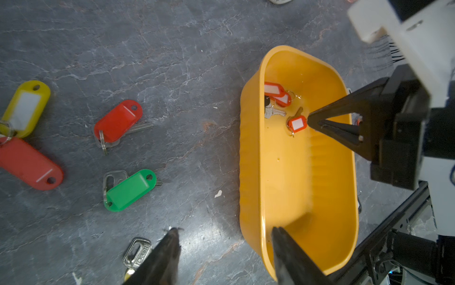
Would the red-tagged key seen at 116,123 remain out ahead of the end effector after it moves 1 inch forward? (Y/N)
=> Y.
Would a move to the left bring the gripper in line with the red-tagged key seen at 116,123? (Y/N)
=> Y.
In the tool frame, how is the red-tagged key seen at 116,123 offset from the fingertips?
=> 10.9 cm left / 3.4 cm up / 8.8 cm forward.
